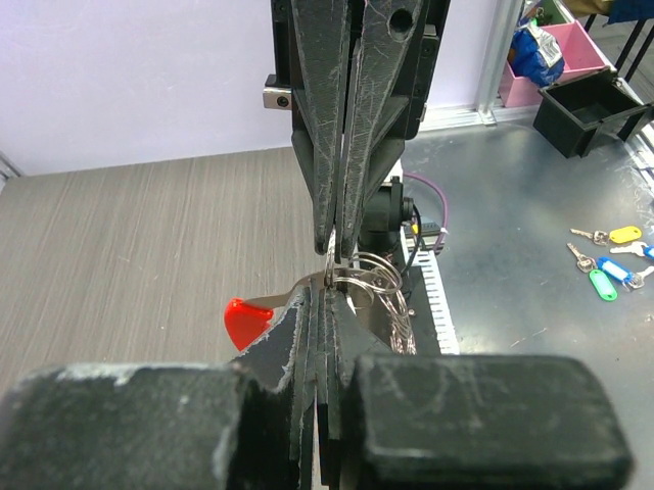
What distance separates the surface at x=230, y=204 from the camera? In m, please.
Approximately 0.735 m.
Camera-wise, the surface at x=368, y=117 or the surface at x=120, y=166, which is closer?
The nearer one is the surface at x=368, y=117.
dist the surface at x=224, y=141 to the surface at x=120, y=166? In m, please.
Just about 0.223 m.
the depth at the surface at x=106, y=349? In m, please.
0.594 m, roughly.
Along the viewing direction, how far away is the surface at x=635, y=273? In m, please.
Somewhere near 0.574 m.
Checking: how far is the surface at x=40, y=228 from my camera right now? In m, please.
Close to 0.751 m.
